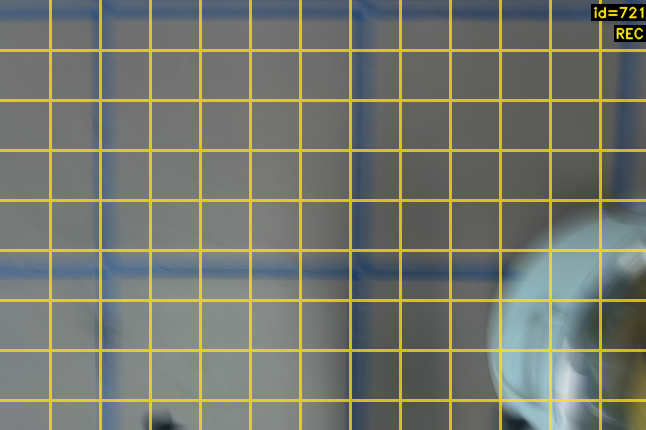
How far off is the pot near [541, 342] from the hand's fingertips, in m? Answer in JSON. {"value_m": 0.267}
